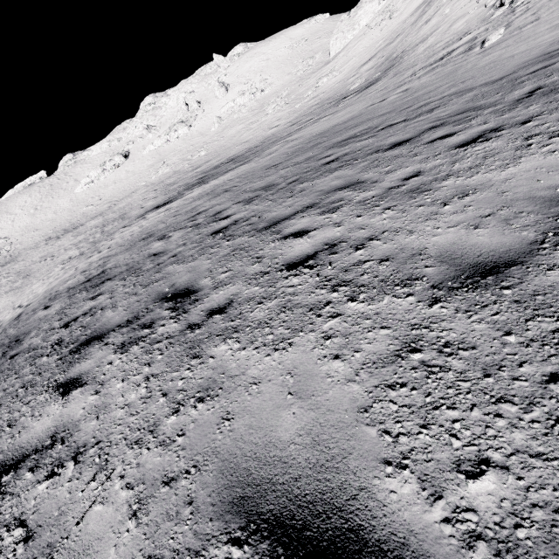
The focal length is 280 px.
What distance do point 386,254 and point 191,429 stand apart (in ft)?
9.19

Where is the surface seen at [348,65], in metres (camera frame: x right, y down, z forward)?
(8.49, -26.10, 34.16)

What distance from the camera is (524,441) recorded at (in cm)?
149

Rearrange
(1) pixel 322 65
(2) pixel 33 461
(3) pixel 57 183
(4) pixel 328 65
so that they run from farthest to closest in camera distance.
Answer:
1. (3) pixel 57 183
2. (1) pixel 322 65
3. (4) pixel 328 65
4. (2) pixel 33 461

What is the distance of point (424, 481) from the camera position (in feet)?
4.99

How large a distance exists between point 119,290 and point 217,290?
3798mm

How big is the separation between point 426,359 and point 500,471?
0.76 meters

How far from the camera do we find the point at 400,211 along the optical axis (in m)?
4.16

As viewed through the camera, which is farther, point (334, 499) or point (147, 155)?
point (147, 155)

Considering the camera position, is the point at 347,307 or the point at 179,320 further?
the point at 179,320

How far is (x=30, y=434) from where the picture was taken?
11.0 ft

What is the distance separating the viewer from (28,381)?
183 inches

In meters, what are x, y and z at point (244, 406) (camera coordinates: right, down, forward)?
(-0.30, 1.09, 2.41)

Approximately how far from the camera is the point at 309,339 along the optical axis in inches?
109

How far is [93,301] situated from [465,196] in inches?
317

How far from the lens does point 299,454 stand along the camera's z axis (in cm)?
190

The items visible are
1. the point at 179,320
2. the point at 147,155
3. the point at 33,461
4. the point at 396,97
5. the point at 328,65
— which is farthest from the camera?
the point at 147,155

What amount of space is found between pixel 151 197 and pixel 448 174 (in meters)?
37.4

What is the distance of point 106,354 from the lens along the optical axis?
165 inches

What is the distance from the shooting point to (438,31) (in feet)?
70.3

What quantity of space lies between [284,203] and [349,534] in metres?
6.43

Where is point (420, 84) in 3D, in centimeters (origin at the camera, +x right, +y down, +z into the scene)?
(722, -999, 1430)

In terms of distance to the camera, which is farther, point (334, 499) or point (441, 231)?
point (441, 231)
